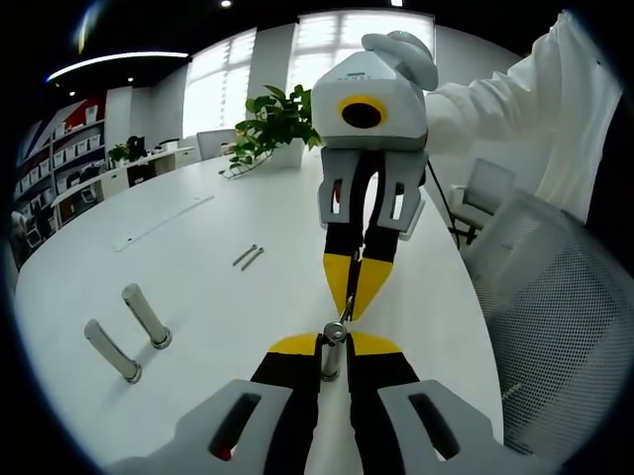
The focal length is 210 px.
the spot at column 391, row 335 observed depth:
7.2 in
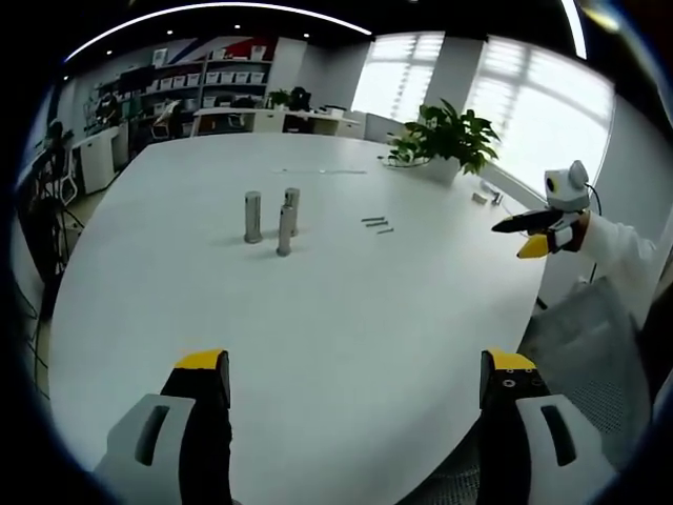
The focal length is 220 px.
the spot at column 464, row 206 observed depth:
26.6 in
